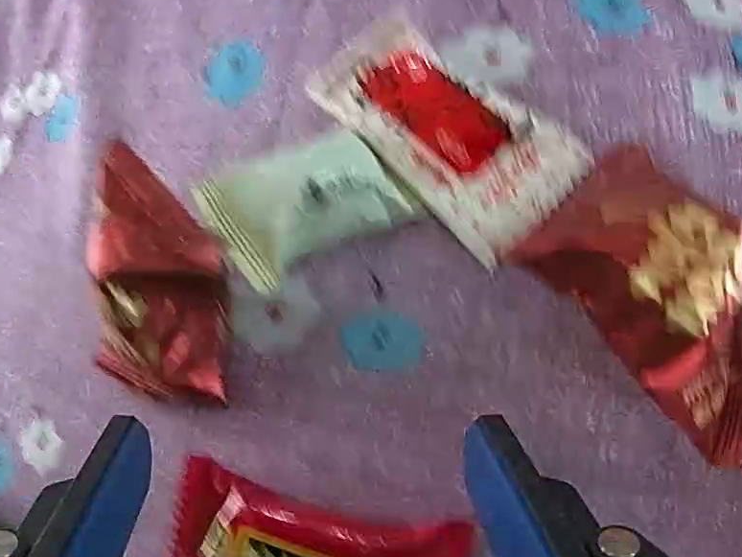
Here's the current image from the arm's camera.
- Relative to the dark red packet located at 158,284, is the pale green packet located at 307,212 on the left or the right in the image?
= right
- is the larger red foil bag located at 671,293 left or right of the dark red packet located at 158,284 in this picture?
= right
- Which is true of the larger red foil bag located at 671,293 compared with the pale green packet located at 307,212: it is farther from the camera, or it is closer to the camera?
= closer
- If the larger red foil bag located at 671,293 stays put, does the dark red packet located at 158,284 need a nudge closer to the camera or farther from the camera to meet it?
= closer
